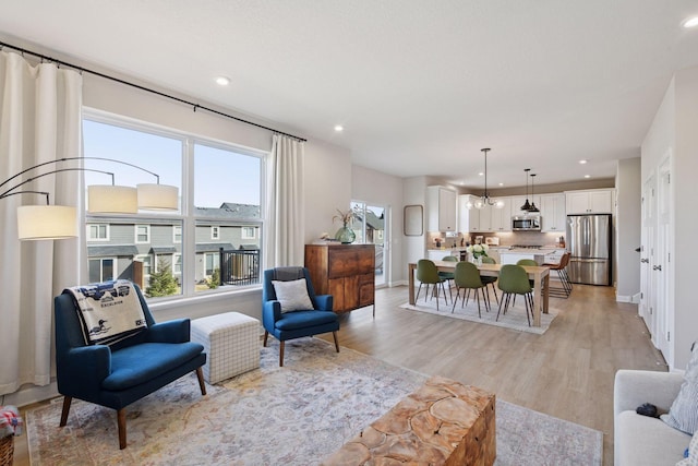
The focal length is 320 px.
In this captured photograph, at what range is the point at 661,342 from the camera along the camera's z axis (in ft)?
11.4

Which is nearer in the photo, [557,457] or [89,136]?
[557,457]

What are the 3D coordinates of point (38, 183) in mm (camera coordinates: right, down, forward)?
(-2452, -388, 2494)

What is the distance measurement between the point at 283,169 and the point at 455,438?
3652 millimetres

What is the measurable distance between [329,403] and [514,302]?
15.4ft

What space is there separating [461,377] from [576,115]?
3419 mm

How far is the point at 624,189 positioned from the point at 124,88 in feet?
26.0

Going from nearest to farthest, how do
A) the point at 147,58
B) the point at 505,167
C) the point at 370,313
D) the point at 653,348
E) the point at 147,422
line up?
the point at 147,422 < the point at 147,58 < the point at 653,348 < the point at 370,313 < the point at 505,167

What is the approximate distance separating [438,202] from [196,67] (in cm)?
626

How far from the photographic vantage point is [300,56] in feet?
8.73

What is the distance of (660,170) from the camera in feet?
11.6

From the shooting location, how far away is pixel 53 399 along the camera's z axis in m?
2.55

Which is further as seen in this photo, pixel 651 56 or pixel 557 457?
pixel 651 56

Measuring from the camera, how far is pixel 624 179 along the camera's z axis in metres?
5.98

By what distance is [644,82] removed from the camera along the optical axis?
3.03 m

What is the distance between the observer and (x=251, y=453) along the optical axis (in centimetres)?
195

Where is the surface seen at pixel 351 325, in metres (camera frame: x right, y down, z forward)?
(0.04, 1.35, 4.60)

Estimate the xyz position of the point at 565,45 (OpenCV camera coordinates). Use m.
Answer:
(1.67, -1.45, 2.44)

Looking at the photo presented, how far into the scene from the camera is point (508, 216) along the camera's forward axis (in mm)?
9516

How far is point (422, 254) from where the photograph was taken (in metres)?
8.00

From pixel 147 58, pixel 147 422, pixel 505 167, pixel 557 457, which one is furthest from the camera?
pixel 505 167

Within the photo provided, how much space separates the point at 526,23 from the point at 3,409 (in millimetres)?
3801

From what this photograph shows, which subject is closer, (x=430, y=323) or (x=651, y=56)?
(x=651, y=56)
